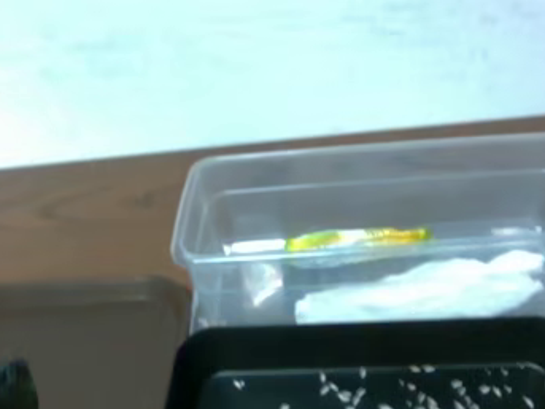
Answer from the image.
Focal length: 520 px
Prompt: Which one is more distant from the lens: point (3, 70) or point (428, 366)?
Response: Point (3, 70)

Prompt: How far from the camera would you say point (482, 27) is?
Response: 596 millimeters

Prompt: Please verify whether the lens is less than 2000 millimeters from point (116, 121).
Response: Yes

